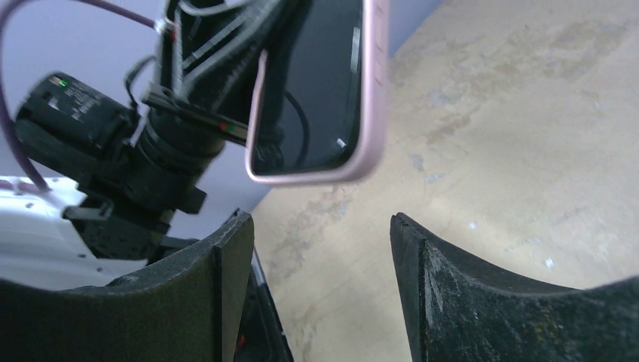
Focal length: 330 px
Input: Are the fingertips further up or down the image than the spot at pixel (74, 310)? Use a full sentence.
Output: The fingertips are further up in the image.
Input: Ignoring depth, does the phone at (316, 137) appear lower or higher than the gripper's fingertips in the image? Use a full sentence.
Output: The phone at (316, 137) is higher in the image.
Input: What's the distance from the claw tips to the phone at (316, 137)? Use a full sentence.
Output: The separation between the fingertips and the phone at (316, 137) measures 1.8 inches.
